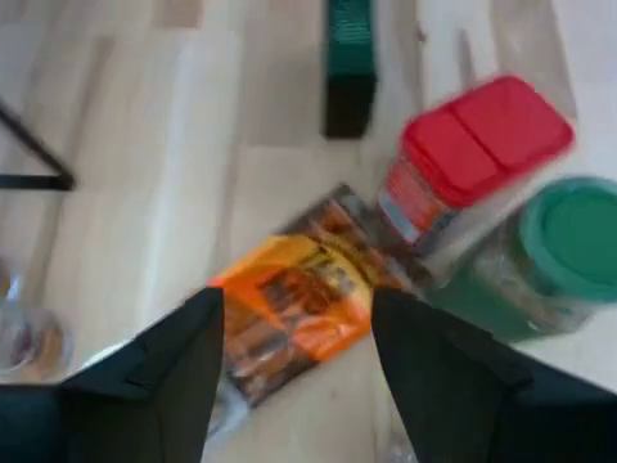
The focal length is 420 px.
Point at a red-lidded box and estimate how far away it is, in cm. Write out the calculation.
Position in the image: (496, 133)
Edge pixels: (433, 111), (493, 192)
Size in pixels = sqrt((493 - 433)^2 + (192 - 111)^2) = 101 px
True size: about 4.4 cm
Depth = focal length * true size / size in pixels = 420 * 4.4 / 101 = 18.3 cm
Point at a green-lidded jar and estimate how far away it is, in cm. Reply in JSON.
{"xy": [564, 261], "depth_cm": 13.2}
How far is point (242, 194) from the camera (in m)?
0.273
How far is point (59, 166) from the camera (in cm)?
27.0
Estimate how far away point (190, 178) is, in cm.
28.1
